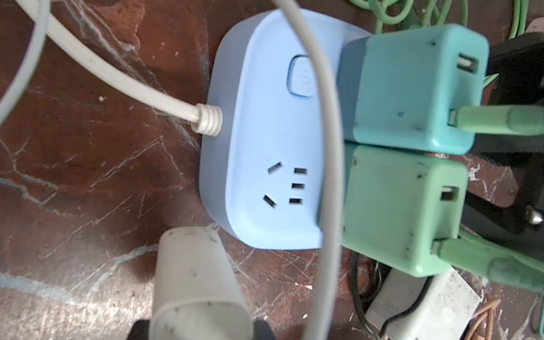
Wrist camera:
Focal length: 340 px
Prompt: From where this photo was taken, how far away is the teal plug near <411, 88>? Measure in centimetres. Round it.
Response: 13

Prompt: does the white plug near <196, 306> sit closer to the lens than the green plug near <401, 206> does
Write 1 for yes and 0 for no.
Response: 1

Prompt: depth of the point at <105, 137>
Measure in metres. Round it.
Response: 0.13

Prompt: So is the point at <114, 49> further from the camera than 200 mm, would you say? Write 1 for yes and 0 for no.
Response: 0

